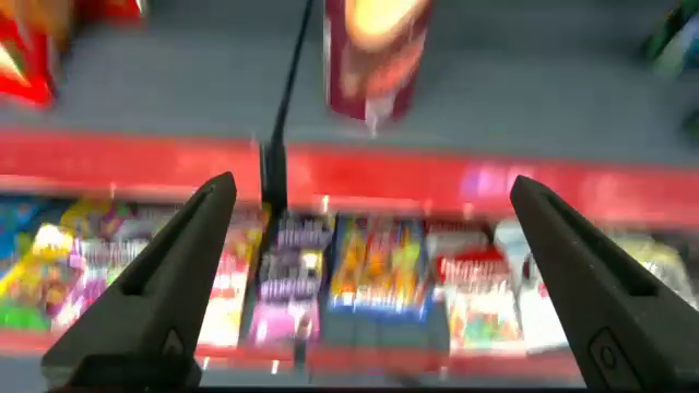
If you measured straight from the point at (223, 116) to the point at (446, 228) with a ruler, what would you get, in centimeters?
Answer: That's roughly 49.8 centimeters.
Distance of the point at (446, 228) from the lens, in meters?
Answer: Looks like 0.651 meters.
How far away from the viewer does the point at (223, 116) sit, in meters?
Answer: Approximately 0.242 meters.
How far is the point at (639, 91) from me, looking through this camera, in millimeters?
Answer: Estimated at 302 millimeters.
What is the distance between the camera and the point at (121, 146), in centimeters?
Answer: Maybe 22.9 centimeters.
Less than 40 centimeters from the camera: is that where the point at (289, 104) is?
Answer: Yes.
